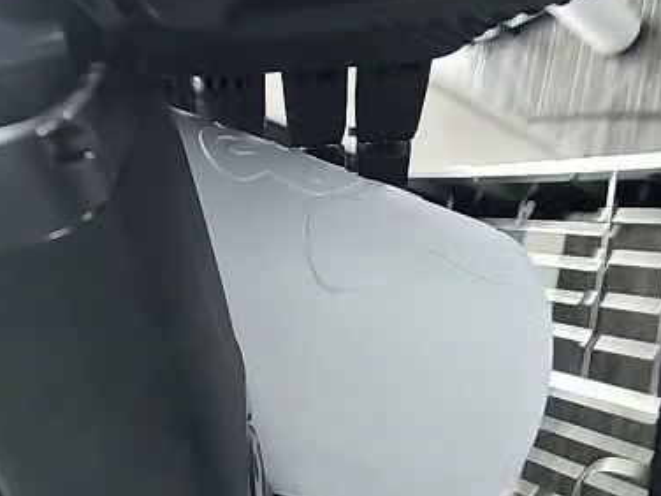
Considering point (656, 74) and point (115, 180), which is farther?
point (656, 74)

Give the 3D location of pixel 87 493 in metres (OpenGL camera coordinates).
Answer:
(-0.035, -0.035, -0.074)

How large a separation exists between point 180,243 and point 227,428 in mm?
32

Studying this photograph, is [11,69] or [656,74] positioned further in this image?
[656,74]

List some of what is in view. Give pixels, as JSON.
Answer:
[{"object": "mug", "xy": [387, 342]}]

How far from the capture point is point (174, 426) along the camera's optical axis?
0.244 ft

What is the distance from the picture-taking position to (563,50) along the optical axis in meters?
0.820

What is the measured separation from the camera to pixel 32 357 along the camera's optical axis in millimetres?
62

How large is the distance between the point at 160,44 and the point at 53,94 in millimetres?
14

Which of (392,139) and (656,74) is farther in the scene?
(656,74)

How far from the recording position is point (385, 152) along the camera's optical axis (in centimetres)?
14.4

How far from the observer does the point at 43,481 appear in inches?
2.81

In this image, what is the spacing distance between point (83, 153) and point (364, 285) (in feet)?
0.204

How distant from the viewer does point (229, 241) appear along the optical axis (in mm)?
93

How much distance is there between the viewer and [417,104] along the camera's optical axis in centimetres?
13.3

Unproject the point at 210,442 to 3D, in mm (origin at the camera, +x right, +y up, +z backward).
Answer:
(-19, -30, -80)

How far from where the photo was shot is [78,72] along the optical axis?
0.055m
